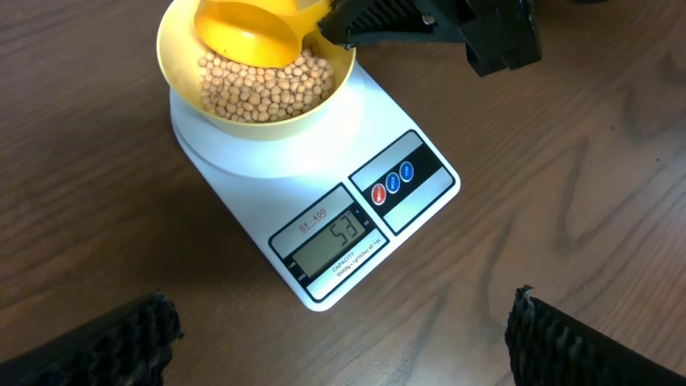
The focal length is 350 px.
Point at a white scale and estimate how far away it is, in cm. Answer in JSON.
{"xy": [332, 191], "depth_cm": 25.2}
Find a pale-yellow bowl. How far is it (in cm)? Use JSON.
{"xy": [182, 47], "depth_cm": 22.5}
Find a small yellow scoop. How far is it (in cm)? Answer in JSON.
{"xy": [253, 30], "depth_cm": 21.4}
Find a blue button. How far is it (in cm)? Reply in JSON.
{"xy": [391, 178], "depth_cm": 26.3}
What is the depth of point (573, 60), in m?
0.34
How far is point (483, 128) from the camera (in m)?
0.31
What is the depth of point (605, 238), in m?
0.29
